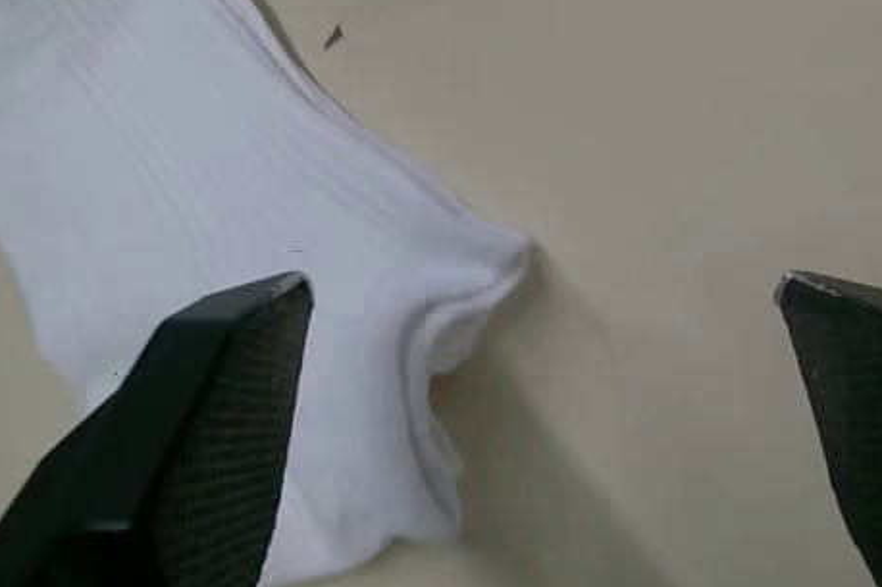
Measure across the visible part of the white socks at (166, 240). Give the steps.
Physical size ≈ 9.0 cm
Edge pixels: (46, 361), (321, 86)
Size in pixels = √((321 - 46)² + (361 - 86)²) = 389 px
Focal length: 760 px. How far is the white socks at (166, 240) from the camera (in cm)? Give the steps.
Depth = focal length · physical size / size in pixels = 760 · 9.0 / 389 = 17.6 cm
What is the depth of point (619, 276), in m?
0.153
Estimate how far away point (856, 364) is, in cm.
8.3
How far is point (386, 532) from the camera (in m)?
0.141
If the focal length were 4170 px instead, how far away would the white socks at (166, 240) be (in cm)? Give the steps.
Depth = focal length · physical size / size in pixels = 4170 · 9.0 / 389 = 96.5 cm
